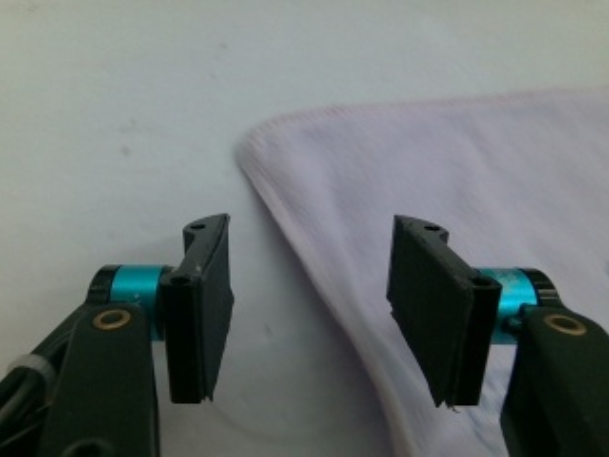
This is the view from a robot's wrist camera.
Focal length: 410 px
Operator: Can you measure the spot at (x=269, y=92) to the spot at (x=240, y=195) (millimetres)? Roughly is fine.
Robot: About 48 millimetres apart.
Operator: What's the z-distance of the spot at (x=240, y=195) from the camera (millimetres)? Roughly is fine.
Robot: Looks like 130 millimetres.
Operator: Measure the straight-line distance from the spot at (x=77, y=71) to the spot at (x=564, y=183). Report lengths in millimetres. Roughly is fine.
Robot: That's roughly 189 millimetres.
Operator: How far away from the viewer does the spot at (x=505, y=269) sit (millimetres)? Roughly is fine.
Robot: The spot at (x=505, y=269) sits about 87 millimetres away.
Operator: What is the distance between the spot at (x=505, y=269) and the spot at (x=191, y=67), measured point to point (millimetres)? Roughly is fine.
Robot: About 124 millimetres, straight-line.
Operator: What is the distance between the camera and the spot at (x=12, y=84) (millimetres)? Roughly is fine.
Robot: Roughly 126 millimetres.
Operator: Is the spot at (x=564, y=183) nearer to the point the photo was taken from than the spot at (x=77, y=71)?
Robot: No.
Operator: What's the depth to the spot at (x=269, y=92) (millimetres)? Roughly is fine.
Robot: 155 millimetres or so.
